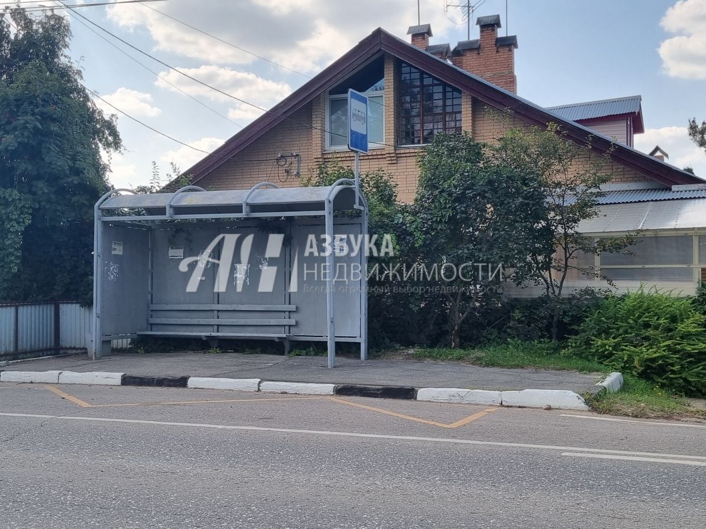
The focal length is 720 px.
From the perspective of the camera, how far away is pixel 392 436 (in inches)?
294

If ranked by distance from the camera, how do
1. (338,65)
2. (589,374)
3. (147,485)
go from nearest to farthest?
(147,485), (589,374), (338,65)

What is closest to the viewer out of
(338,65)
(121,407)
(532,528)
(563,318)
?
(532,528)

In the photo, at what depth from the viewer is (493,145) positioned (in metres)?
16.1

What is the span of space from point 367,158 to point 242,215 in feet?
23.7

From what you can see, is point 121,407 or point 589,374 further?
point 589,374

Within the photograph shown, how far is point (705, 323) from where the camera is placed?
37.9ft

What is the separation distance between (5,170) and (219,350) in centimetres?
634

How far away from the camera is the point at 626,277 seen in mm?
15587

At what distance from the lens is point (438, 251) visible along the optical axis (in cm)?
1400

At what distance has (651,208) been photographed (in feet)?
52.5

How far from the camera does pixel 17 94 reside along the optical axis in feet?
51.0

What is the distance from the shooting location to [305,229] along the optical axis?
14.5 meters

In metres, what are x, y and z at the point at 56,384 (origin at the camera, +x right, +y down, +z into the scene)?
(-4.93, 2.00, 11.93)

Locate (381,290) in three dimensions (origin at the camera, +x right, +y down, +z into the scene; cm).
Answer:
(56, 52, 1454)

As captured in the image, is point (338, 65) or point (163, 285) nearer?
point (163, 285)

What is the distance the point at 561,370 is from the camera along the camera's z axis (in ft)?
38.8

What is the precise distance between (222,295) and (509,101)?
28.9ft

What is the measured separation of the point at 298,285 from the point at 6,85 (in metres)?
8.09

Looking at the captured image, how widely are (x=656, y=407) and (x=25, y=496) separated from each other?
7.49 meters

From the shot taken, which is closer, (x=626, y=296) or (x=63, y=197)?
(x=626, y=296)

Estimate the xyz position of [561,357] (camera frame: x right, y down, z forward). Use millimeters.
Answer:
(3667, 1640, 12784)

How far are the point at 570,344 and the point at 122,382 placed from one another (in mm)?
7808
